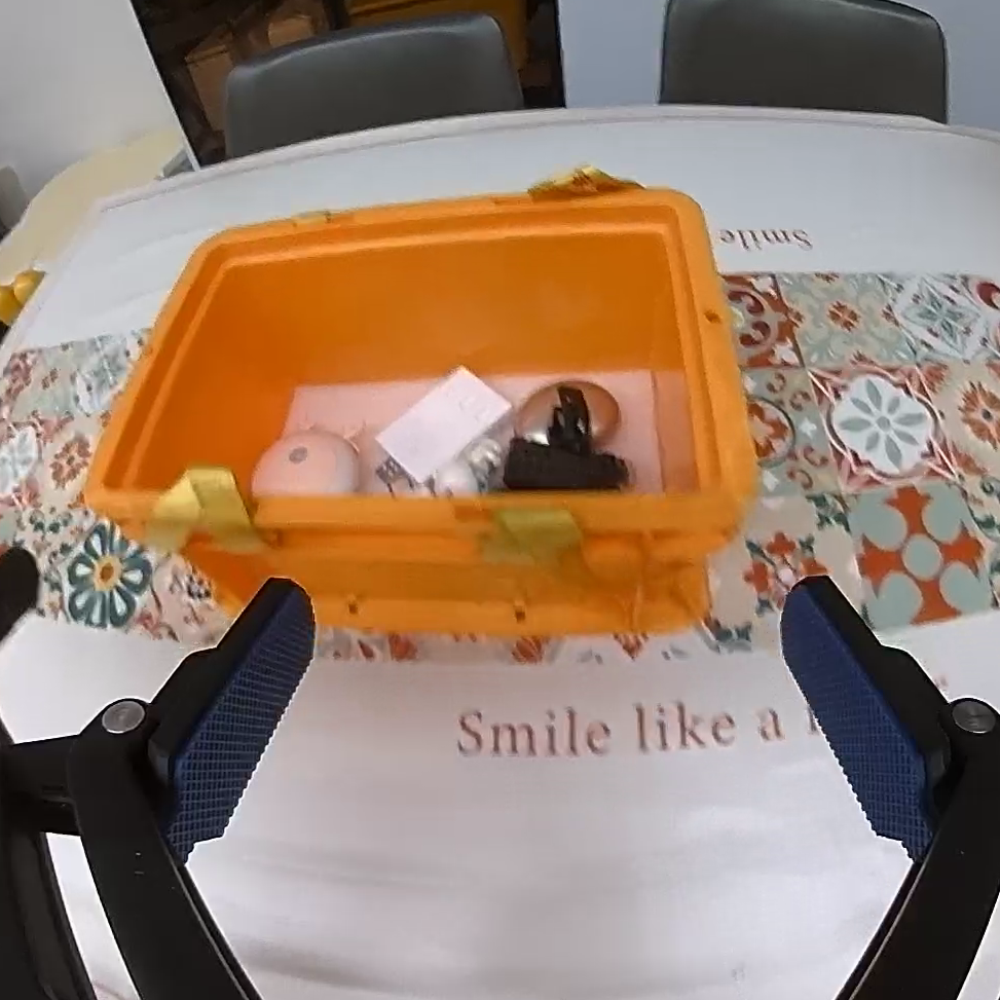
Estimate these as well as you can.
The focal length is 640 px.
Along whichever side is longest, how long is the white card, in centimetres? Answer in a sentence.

I'd guess 7.5 centimetres.

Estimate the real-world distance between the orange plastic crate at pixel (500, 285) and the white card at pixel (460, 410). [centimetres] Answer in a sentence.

My estimate is 8.4 centimetres.

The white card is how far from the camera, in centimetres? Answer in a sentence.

I'd say 39.3 centimetres.

